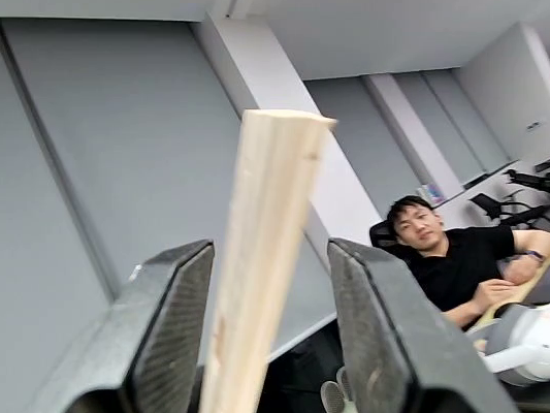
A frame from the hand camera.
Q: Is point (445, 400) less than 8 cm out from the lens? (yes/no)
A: Yes.
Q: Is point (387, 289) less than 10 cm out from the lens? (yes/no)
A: Yes.
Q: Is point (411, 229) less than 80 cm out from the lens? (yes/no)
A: No.
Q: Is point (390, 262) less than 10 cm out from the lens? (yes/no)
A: Yes.
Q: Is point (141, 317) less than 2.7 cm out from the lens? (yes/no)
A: No.
